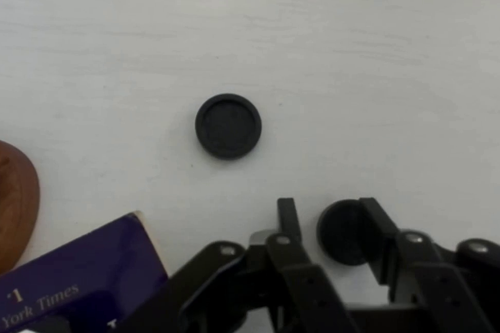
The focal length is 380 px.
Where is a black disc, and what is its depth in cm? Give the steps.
Pixel: (228, 120)
Edge pixels: (195, 126), (261, 126)
Apparent span = 261 − 195 = 66 px
True span ≈ 3.1 cm
Depth = focal length × true span ÷ apparent span = 380 × 3.1 ÷ 66 = 17.8 cm
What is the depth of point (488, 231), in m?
0.188
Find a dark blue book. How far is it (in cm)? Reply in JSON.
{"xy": [80, 288], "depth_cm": 13.6}
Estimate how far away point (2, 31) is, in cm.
17.7
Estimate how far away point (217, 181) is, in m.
0.178
